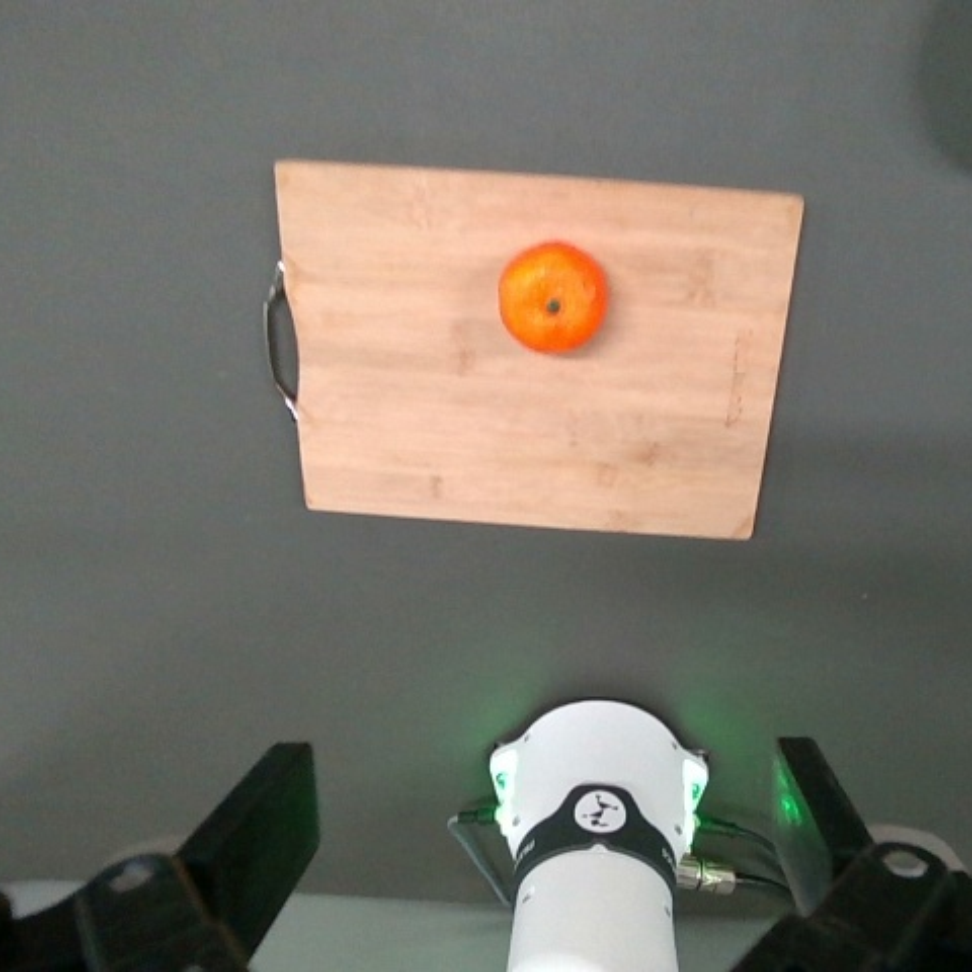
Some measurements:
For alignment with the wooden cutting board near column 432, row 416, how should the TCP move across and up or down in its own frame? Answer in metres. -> left 0.105m, up 0.083m
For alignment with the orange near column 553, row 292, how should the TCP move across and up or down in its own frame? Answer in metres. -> left 0.016m, up 0.153m
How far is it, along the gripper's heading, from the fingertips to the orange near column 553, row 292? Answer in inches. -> around 12.0in
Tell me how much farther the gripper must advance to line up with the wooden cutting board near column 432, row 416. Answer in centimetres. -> around 38.9cm
